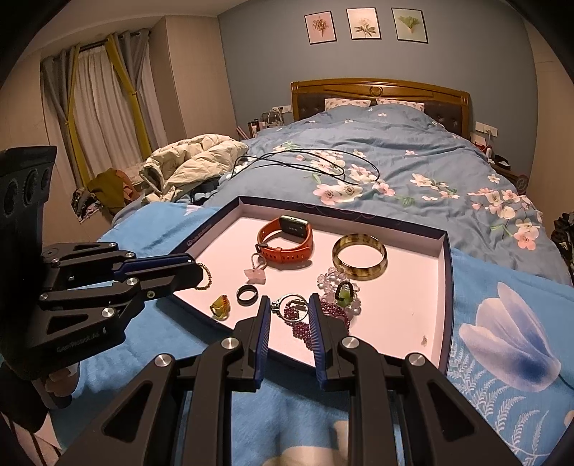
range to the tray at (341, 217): 0.266 metres
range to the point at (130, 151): 1.861 metres
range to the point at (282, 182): 0.544 metres
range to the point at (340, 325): 0.096 metres
